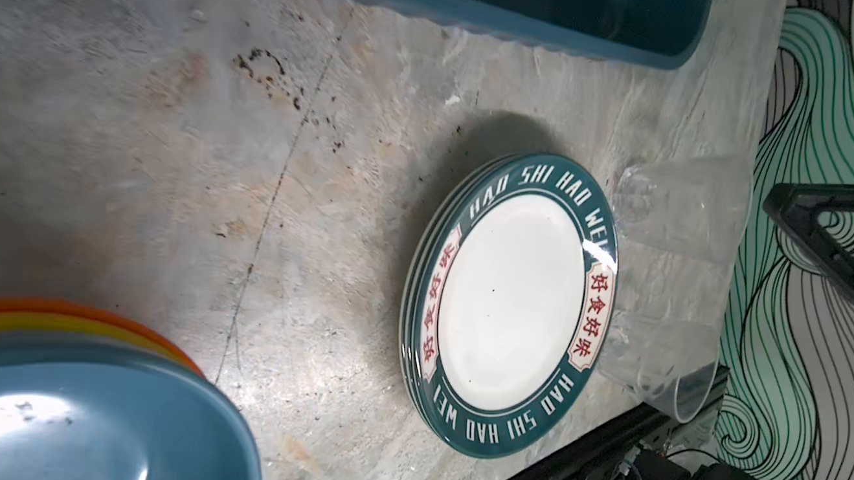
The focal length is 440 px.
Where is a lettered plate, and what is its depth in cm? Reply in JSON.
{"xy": [515, 268], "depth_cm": 31.5}
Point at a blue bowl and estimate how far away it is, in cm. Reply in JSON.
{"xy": [57, 465], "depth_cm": 13.4}
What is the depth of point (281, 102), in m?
0.204
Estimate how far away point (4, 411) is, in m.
0.122
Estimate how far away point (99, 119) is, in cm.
16.4
